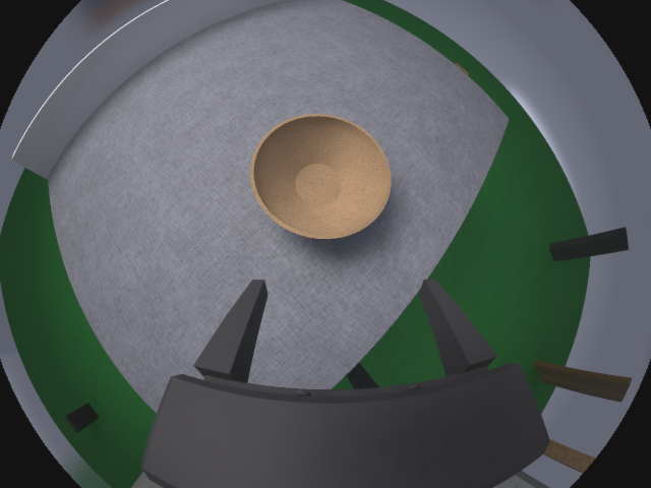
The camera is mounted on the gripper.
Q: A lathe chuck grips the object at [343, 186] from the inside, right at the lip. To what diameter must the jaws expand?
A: 0.16 metres
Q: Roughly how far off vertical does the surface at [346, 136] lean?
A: 41°
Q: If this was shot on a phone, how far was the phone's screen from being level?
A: 12°
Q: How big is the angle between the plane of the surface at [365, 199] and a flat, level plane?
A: 44°
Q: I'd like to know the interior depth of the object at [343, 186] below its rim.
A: 0.05 metres
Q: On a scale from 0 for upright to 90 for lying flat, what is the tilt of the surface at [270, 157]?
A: 42°
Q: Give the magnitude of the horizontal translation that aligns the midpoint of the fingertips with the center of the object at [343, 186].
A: 0.13 metres
